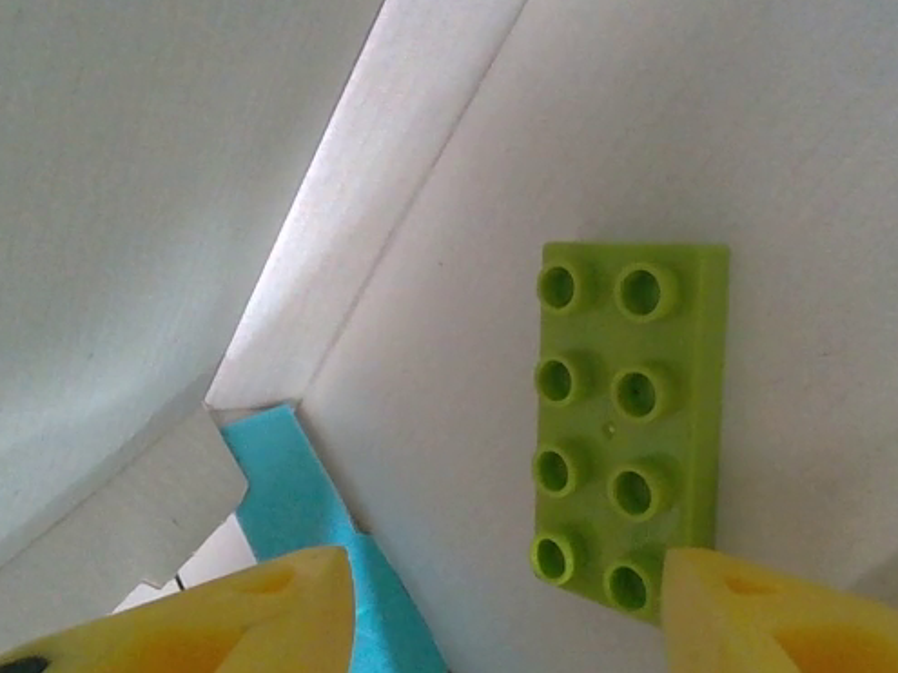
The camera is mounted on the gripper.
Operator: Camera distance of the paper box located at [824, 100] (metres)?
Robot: 0.106 m
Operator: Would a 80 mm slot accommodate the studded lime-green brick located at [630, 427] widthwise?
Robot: yes
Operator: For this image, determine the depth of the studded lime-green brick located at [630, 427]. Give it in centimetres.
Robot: 12.0 cm
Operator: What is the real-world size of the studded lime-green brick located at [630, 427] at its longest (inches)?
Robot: 2.4 in
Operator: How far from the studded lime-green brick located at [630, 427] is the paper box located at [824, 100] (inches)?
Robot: 2.3 in
